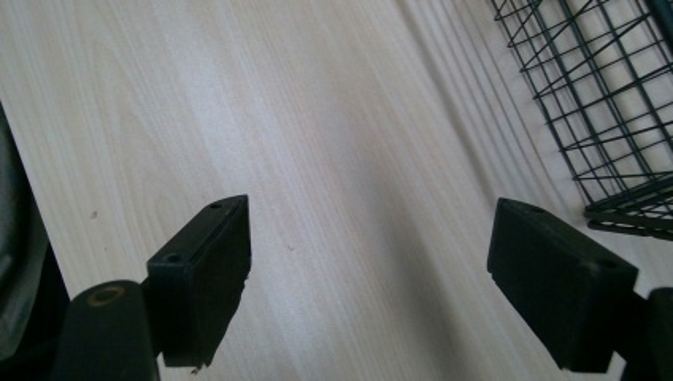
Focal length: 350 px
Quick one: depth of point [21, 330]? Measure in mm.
270
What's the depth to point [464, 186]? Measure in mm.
159
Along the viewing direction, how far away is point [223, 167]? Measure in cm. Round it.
18
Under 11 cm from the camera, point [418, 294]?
no
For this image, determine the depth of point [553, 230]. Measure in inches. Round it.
3
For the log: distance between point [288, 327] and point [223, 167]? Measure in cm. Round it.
9
